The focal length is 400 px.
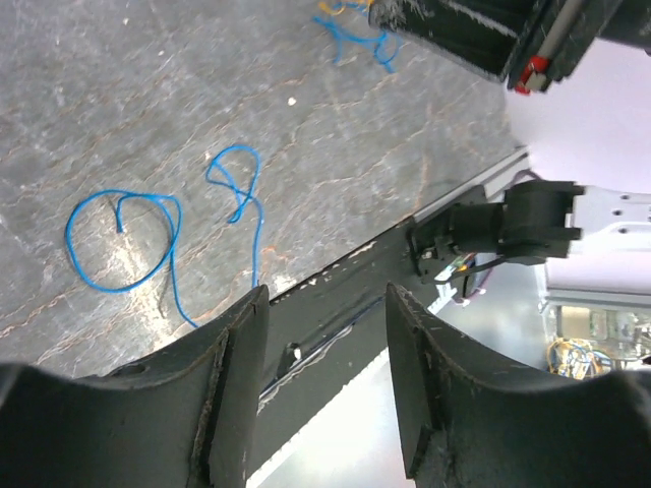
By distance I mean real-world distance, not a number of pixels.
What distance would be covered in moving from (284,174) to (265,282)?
0.09 meters

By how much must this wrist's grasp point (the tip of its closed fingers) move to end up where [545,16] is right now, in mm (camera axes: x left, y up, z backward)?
(-93, 116, -17)

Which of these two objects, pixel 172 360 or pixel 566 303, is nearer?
pixel 172 360

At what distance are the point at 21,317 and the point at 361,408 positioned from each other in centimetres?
30.0

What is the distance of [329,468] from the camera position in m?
0.37

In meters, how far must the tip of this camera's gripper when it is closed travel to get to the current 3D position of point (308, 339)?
0.22

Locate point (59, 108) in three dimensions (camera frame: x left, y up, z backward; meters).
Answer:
(0.157, 0.079, -0.228)

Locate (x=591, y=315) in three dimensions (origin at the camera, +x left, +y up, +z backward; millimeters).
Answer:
(-506, -138, -770)

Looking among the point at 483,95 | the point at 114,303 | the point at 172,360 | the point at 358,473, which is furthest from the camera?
the point at 483,95

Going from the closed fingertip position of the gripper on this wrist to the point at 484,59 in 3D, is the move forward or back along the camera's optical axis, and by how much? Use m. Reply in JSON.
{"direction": "forward", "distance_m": 0.051}

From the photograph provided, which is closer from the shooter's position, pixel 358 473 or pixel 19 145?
pixel 19 145

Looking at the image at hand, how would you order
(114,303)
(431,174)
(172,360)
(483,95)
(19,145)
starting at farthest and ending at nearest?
(483,95), (431,174), (114,303), (19,145), (172,360)

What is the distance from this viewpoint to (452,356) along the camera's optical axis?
82 mm

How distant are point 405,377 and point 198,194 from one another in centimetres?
22.4

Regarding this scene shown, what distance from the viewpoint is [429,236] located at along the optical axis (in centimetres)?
47.6

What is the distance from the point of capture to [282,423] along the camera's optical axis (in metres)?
0.33

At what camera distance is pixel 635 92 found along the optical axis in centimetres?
58.1

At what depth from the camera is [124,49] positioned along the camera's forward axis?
25.2cm

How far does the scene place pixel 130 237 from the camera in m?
0.26

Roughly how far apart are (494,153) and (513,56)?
1.560 ft

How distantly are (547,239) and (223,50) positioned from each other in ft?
1.15

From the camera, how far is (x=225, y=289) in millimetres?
301

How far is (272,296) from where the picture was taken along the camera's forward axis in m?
0.33

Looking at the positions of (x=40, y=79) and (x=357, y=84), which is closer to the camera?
(x=40, y=79)

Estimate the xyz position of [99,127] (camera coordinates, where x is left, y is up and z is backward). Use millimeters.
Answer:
(143, 72, -242)

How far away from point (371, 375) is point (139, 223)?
0.27m

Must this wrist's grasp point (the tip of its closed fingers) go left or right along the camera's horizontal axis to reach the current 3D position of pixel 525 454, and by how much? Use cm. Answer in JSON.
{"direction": "right", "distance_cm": 2.7}
